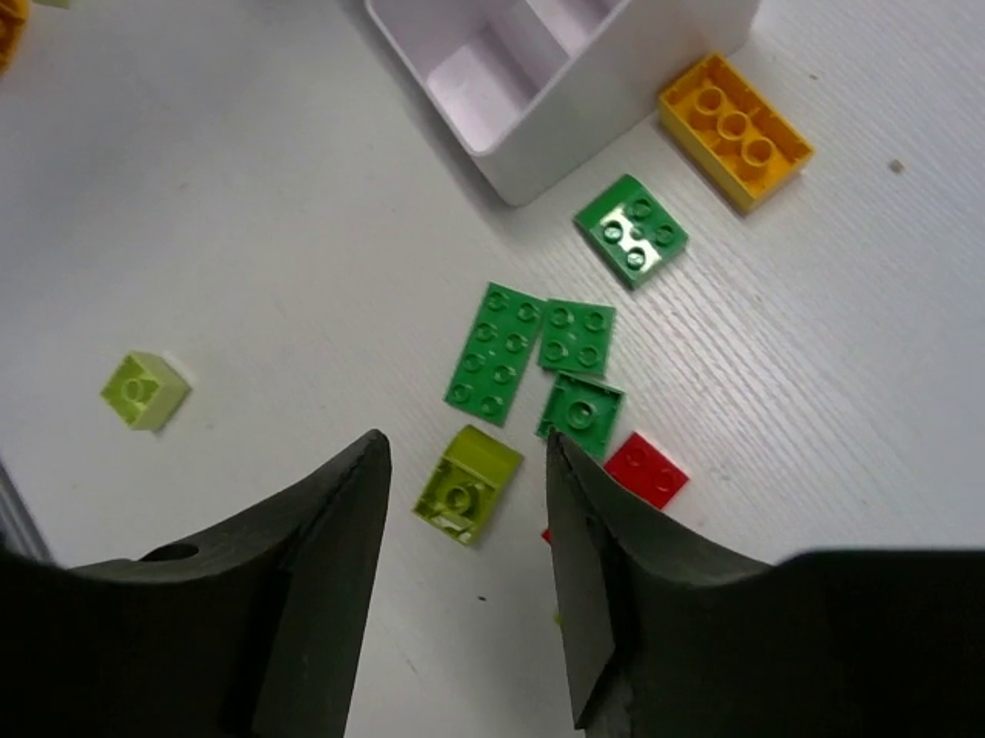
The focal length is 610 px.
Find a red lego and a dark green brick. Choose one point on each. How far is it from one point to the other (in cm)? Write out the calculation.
Red lego: at (637, 465), depth ≈ 26.2 cm
Dark green brick: at (624, 223), depth ≈ 27.4 cm
Gap across the image ≈ 10.8 cm
Depth gap = 27.4 - 26.2 = 1.2 cm
Straight-line distance = sqrt(gap across the image^2 + depth gap^2) = sqrt(10.8^2 + 1.2^2) = 10.9 cm
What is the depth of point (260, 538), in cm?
8.1
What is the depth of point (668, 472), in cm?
25.9
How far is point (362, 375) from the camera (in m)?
0.321
